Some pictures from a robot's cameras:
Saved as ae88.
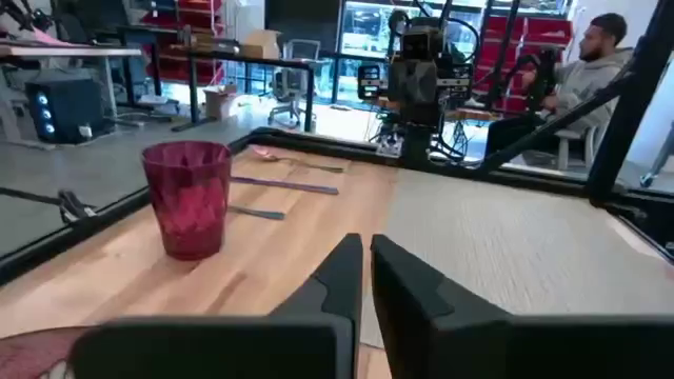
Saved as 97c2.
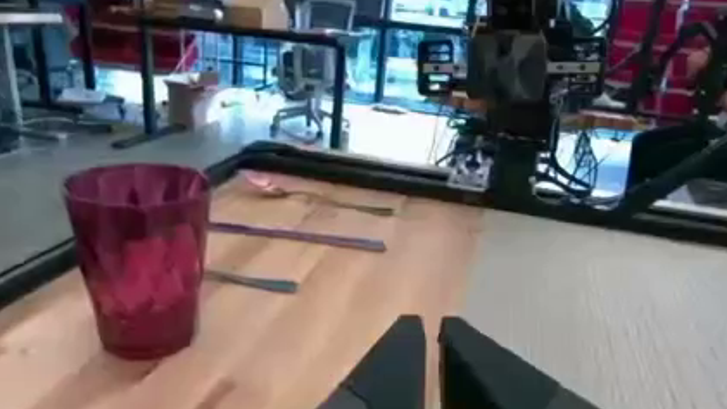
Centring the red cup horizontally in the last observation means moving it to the right.
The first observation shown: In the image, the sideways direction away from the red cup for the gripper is right.
